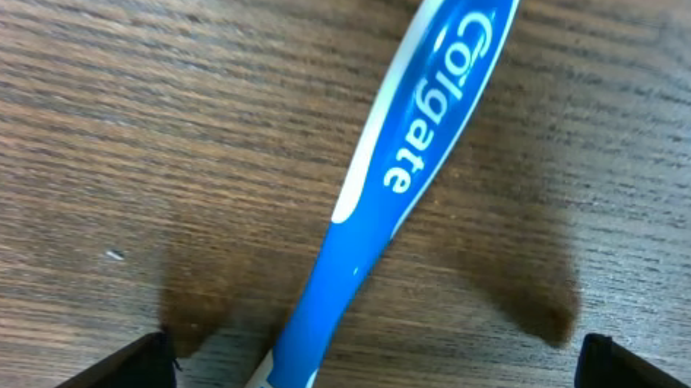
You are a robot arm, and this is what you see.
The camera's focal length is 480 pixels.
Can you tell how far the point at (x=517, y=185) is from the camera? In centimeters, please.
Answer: 8.0 centimeters
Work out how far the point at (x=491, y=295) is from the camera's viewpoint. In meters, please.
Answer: 0.092 meters
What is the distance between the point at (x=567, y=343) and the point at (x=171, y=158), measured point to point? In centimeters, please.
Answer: 8.6 centimeters
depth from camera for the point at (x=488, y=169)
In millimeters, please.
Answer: 79 millimeters
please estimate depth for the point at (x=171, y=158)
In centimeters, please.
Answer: 8.0 centimeters
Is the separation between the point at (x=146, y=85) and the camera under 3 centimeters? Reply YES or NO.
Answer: NO
